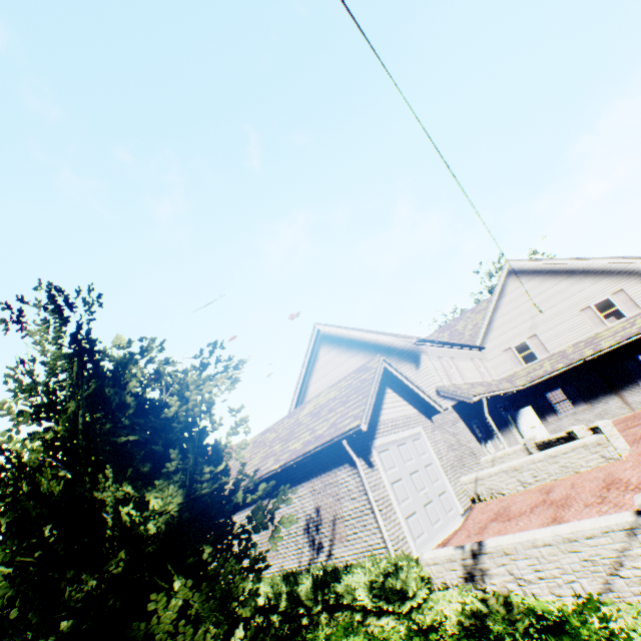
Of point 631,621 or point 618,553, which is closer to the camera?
point 631,621

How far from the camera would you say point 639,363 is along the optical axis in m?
17.8

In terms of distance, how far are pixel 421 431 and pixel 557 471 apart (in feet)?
13.7

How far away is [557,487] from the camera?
9602mm

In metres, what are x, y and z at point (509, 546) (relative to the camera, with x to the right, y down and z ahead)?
(3.79, 4.53, 6.43)

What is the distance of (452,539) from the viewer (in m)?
9.48

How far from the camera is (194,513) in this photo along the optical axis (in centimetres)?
320

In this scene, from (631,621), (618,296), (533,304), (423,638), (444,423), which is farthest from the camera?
(533,304)

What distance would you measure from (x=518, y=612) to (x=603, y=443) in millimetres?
6148

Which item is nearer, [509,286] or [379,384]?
[379,384]

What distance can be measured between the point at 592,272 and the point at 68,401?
83.7 ft

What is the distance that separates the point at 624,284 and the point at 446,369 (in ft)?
39.6

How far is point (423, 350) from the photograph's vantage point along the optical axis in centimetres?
1655

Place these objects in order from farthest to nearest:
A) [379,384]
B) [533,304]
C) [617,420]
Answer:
[533,304], [617,420], [379,384]

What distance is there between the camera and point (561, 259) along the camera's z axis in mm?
20344

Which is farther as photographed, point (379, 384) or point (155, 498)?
point (379, 384)

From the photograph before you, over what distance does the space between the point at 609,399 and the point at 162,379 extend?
2399cm

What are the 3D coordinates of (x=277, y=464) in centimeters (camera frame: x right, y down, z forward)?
(-149, 504, 1123)

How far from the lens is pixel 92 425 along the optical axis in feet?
11.3

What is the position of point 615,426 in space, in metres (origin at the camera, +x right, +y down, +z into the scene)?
(14.00, 5.01, 15.21)

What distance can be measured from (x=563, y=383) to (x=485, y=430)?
8.15 meters

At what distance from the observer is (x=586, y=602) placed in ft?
11.4

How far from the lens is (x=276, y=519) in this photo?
11.2m
